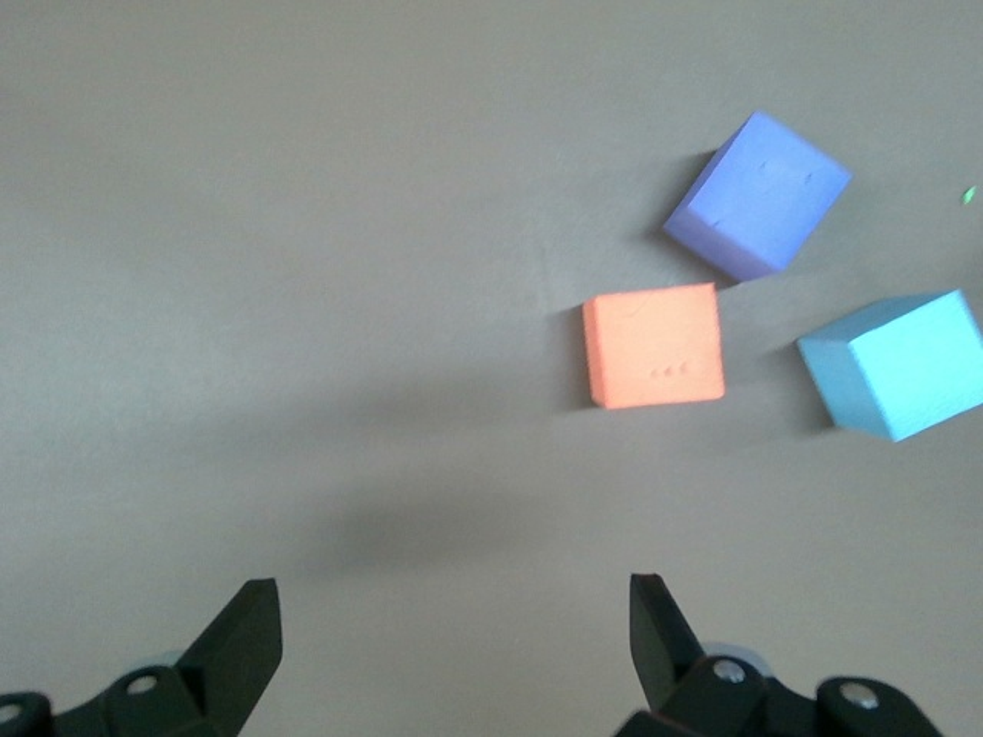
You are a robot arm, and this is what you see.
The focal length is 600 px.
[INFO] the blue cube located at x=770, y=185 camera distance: 12 inches
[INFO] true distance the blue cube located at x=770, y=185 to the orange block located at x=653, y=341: 4 inches
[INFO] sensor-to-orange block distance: 12 inches
